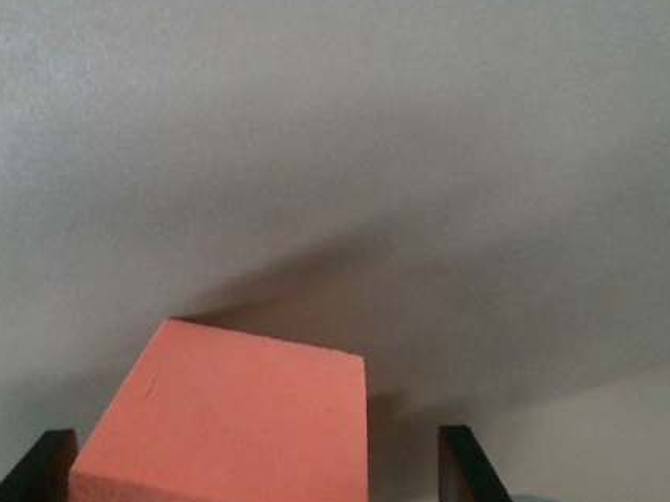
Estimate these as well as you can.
Distance from the claw tips to the orange block near (218, 477) is estimated at 4.6 cm.
